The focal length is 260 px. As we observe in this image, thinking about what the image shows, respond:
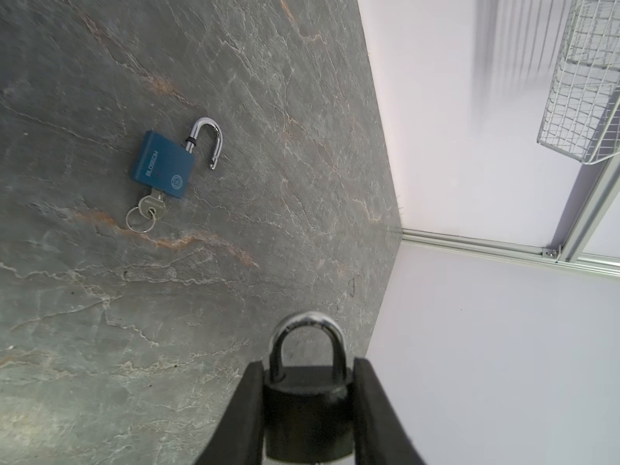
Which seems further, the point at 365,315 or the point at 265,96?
the point at 365,315

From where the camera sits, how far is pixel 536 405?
1.879 feet

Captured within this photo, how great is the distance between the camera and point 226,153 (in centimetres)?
24.6

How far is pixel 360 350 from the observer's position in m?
0.64

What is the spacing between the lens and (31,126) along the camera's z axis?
0.14 m

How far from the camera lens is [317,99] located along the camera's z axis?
35.7 centimetres

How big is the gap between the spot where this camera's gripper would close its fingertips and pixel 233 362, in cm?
23.0

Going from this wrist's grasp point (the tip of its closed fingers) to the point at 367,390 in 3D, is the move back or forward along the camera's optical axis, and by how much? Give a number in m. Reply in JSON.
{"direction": "back", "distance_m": 0.017}

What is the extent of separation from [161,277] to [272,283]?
142 mm

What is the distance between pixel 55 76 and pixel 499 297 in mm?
882

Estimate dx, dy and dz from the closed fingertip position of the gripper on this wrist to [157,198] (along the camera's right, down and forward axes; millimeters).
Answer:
(-113, -74, 100)

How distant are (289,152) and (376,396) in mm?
285

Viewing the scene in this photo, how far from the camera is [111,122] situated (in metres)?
0.17

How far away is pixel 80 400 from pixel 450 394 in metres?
0.71

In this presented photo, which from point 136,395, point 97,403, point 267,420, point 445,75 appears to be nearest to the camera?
point 267,420

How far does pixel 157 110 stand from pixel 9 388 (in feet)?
0.60

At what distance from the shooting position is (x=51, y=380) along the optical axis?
16.1cm

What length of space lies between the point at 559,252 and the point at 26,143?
0.93m

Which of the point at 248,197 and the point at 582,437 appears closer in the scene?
the point at 248,197

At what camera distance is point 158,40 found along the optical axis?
0.18 m

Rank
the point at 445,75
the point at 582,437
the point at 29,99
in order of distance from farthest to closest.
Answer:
the point at 582,437 → the point at 445,75 → the point at 29,99

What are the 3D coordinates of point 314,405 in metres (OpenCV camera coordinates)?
(0.001, 0.051, 0.082)

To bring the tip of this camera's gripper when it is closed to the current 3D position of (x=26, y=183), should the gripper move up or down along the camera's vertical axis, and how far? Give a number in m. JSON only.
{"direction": "up", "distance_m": 0.075}

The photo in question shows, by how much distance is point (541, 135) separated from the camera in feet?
1.22

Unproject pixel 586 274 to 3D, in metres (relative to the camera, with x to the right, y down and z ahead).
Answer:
(0.674, 0.097, 0.658)

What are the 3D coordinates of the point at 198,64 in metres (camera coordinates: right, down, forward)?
(-0.092, -0.130, 0.212)

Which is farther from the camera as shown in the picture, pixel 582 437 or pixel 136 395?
pixel 582 437
